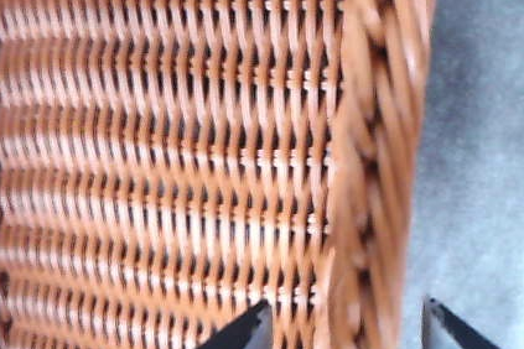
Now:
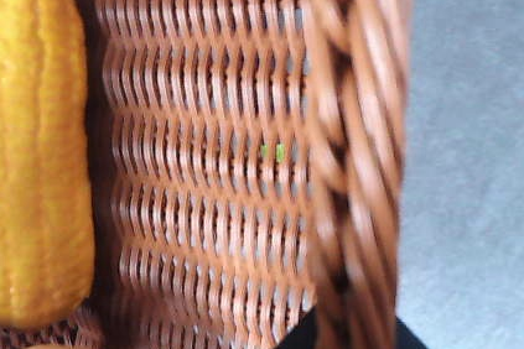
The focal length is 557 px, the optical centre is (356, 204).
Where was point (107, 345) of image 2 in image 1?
out of view
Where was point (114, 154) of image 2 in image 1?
out of view
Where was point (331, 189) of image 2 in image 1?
moved
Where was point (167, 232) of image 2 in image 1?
out of view
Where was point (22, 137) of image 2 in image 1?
out of view
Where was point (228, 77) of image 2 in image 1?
out of view
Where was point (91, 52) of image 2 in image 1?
out of view
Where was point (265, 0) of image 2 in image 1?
out of view
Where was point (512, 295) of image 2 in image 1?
out of view
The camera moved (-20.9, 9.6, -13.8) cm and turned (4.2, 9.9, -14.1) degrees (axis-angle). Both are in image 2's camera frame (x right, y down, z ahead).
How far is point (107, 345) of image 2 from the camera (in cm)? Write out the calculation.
Match in image 1: out of view, so can't triangulate
Estimated depth ≈ 21.5 cm
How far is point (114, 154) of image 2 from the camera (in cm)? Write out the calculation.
Match in image 1: out of view, so can't triangulate
Estimated depth ≈ 20.4 cm
